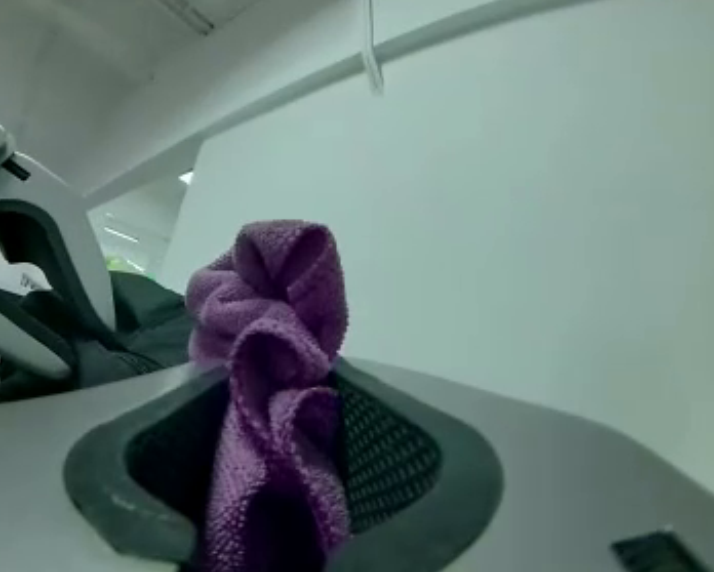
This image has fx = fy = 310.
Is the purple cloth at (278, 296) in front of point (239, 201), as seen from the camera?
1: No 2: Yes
2

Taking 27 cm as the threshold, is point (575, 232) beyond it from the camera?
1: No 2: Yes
2

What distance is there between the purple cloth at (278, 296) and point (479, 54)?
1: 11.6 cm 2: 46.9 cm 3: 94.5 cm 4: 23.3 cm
3

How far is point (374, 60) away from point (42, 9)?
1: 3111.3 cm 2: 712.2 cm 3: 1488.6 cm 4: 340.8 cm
4

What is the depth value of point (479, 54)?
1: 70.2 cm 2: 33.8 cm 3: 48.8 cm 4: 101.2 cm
1

